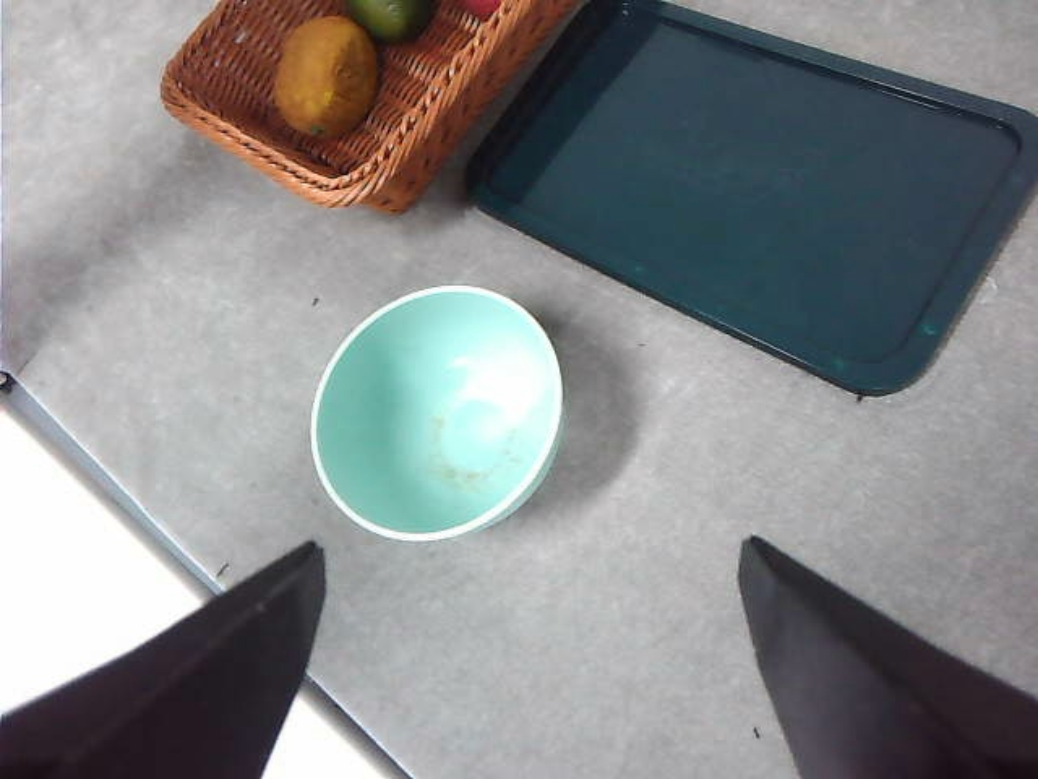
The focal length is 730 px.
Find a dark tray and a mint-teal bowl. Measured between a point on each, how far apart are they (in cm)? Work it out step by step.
Dark tray: pixel (816, 202), depth ≈ 36.9 cm
Mint-teal bowl: pixel (438, 414), depth ≈ 38.7 cm
Offset in the image plane ≈ 22.0 cm
Depth offset = 38.7 - 36.9 = 1.8 cm
Distance = sqrt(offset in the image plane^2 + depth offset^2) = sqrt(22.0^2 + 1.8^2) = 22.1 cm
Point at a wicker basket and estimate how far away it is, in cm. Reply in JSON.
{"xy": [441, 77], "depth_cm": 38.8}
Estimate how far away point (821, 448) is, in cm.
33.0
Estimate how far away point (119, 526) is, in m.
0.416
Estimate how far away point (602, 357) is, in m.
0.375
